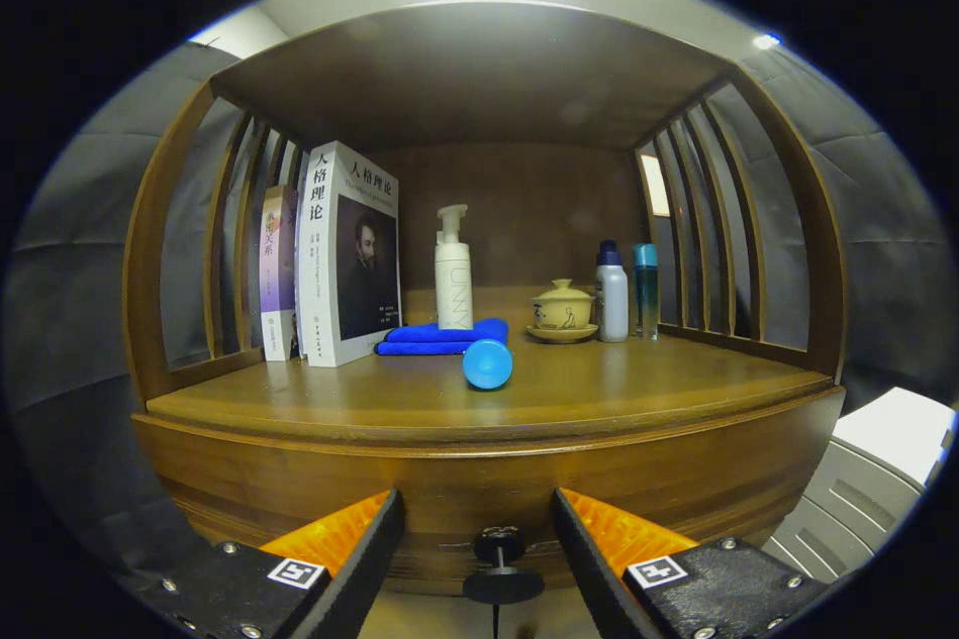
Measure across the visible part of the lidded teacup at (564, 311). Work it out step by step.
Physical size ~ 6.8 cm
Edges: (533, 305), (590, 317)
Size in pixels = sqrt((590 - 533)**2 + (317 - 305)**2) = 58 px
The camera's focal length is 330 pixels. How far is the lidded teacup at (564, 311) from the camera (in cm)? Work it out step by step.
Distance = focal length * physical size / size in pixels = 330 * 6.8 / 58 = 38.7 cm
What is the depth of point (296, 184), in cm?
35.3
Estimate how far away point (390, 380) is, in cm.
23.8
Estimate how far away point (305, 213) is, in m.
0.263
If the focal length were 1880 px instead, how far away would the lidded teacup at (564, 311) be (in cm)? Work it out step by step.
Distance = focal length * physical size / size in pixels = 1880 * 6.8 / 58 = 220.4 cm
